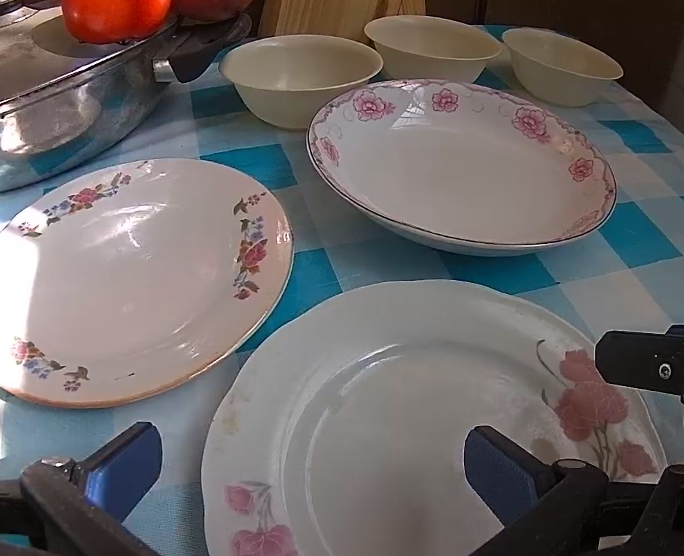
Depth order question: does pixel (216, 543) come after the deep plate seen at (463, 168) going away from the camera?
No
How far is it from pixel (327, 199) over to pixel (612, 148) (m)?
0.252
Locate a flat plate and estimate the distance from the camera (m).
(129, 279), 0.249 metres
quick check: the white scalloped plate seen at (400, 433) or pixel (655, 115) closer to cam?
white scalloped plate seen at (400, 433)
